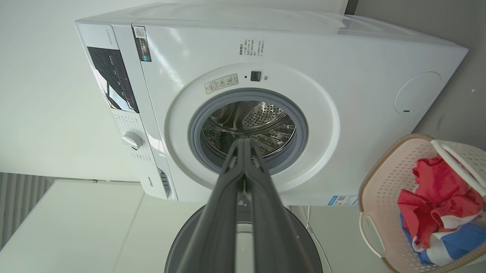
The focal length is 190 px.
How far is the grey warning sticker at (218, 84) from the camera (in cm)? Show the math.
Physical size: about 8.0 cm
Edges: (205, 89), (237, 78)
Size in pixels = sqrt((237 - 205)^2 + (89 - 78)^2) = 34 px
Distance from the camera = focal length * physical size / size in pixels = 190 * 8.0 / 34 = 44.7 cm
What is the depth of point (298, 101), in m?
0.464
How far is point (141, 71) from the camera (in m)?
0.397
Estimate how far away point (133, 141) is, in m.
0.514
